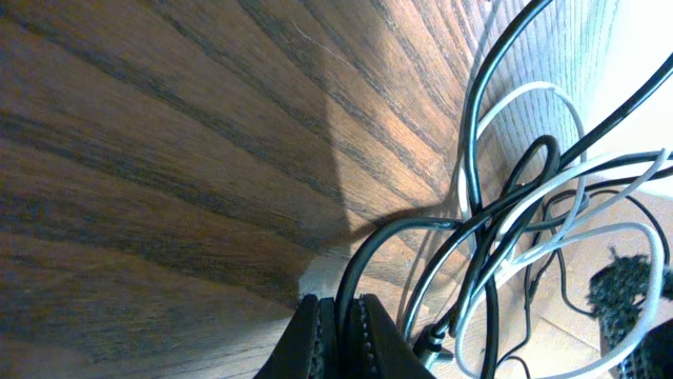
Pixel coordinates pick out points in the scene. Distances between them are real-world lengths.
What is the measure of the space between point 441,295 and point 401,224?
86 mm

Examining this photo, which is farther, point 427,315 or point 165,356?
point 427,315

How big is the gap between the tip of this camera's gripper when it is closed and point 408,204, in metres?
0.046

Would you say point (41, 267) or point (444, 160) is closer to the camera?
point (41, 267)

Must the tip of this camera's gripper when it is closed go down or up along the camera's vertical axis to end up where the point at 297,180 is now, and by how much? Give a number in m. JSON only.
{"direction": "up", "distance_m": 0.036}

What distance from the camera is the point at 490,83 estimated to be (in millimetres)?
130

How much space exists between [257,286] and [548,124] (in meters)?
0.215

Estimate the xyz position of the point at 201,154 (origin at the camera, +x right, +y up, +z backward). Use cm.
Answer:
(-2.4, 0.6, -5.9)

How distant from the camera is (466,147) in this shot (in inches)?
5.09

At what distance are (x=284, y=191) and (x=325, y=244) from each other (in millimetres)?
25

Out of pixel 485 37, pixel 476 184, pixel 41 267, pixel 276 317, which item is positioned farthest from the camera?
pixel 476 184

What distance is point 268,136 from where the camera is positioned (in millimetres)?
67

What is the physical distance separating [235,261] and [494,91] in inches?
4.72

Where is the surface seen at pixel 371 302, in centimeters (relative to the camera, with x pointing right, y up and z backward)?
(0.8, -2.8, -8.4)

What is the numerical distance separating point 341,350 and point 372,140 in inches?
2.13

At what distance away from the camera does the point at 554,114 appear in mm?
222

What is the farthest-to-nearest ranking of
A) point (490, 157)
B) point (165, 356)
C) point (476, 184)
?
point (490, 157) > point (476, 184) > point (165, 356)

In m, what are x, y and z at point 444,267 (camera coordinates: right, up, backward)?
(0.052, -0.039, -0.170)

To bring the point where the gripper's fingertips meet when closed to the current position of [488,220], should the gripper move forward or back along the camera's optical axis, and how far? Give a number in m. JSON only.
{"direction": "forward", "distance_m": 0.040}

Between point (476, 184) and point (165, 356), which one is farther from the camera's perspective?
point (476, 184)

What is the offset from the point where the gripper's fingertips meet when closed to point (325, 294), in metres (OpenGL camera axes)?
(-0.003, 0.002, -0.008)

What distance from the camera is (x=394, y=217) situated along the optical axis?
11.6cm

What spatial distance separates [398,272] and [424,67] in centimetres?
7.4

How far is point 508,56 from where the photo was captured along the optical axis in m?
0.133

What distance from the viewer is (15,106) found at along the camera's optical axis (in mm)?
40

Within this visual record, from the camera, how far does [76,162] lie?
46mm

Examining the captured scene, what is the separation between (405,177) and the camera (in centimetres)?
11.2
